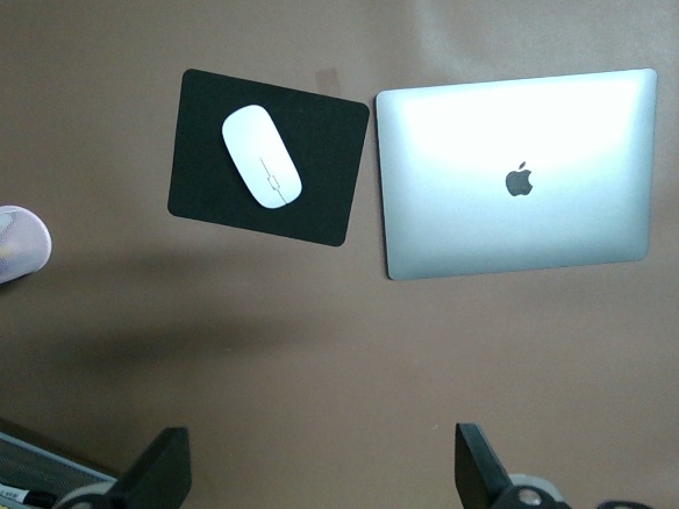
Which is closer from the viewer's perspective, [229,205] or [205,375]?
[229,205]

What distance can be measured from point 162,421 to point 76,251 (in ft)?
0.776

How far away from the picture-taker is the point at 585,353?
1.773 ft

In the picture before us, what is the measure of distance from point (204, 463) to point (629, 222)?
0.604m

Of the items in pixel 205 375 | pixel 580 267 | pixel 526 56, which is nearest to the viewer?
pixel 526 56

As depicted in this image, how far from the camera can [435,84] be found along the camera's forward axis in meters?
0.486

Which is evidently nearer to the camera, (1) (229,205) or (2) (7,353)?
(1) (229,205)

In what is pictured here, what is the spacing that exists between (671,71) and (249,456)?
670mm

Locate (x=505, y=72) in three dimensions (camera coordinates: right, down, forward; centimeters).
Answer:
(17.8, -19.5, 48.1)

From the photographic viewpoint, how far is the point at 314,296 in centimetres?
53.8

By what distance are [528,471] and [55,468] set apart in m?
0.600

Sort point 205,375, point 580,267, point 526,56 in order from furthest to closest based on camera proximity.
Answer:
point 205,375, point 580,267, point 526,56

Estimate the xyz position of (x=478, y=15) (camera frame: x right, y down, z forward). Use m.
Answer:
(0.146, -0.250, 0.471)

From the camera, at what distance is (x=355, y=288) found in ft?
1.754

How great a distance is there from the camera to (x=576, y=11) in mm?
466

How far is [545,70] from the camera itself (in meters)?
0.479

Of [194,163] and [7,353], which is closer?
[194,163]

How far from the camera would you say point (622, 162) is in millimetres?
490

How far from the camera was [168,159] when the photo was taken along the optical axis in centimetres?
51.2

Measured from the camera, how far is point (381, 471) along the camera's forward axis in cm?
58.3

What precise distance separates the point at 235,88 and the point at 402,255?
26.0 cm

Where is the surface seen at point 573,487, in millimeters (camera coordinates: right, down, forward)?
(312, 311, 578)

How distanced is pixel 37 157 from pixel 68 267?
129 millimetres
